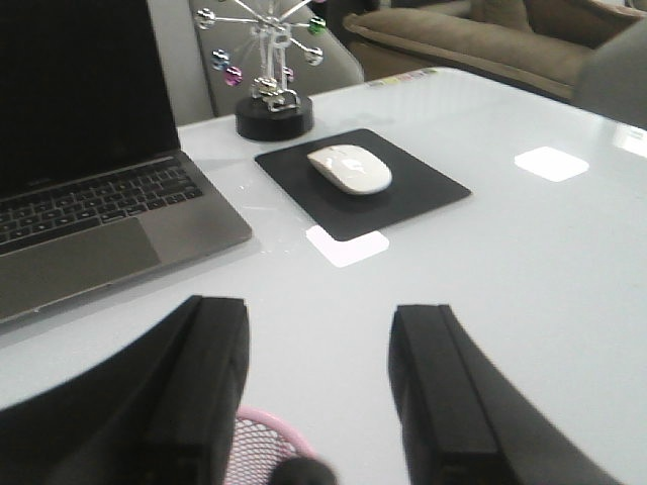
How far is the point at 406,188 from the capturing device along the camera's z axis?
0.525 metres

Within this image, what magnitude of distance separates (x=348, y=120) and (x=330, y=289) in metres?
0.346

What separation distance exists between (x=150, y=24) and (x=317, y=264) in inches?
12.68

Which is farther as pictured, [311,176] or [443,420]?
[311,176]

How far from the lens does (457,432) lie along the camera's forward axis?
2.94 inches

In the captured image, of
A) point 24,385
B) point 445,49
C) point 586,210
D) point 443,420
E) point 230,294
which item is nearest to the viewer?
point 443,420

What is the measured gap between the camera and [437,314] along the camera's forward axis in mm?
109

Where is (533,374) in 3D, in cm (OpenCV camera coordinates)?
(13.8, 10.2, 33.0)

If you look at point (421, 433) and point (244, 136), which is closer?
point (421, 433)

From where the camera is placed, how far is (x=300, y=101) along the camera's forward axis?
66.8cm

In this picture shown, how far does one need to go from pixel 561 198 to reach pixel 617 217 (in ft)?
0.172

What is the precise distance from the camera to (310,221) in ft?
1.576

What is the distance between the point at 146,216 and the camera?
0.474 metres

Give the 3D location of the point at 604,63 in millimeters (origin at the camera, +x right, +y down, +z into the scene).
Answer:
(478, -268, 855)

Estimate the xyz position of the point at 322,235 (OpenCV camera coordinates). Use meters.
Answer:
(-0.001, 0.015, 0.461)

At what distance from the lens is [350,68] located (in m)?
0.837

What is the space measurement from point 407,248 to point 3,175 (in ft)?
1.358

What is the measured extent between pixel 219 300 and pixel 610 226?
0.456 meters

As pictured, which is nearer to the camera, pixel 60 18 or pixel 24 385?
pixel 24 385

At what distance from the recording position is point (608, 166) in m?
0.559

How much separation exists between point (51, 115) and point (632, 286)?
0.560 meters

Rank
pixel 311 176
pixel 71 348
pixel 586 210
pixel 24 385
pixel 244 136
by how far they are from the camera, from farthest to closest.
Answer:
1. pixel 244 136
2. pixel 311 176
3. pixel 586 210
4. pixel 71 348
5. pixel 24 385

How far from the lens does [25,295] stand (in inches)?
15.21
